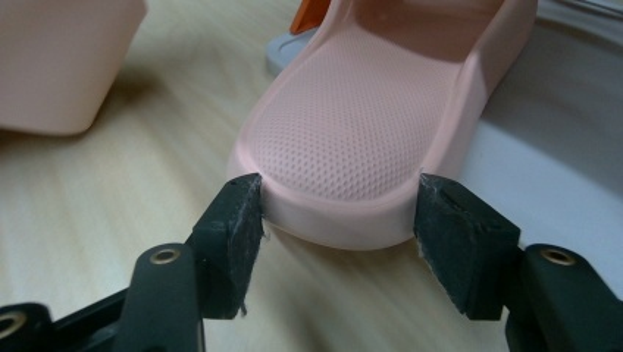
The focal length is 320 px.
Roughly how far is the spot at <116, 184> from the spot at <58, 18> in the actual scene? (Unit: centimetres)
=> ~7.8 centimetres.
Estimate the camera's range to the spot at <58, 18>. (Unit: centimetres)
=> ~13.9 centimetres.
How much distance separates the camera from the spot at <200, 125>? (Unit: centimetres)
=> ~18.9 centimetres.
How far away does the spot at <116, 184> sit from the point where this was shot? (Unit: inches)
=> ~6.4 inches.
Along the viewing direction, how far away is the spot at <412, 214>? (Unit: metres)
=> ~0.096 metres.
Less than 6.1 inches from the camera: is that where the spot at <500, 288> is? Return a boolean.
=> True
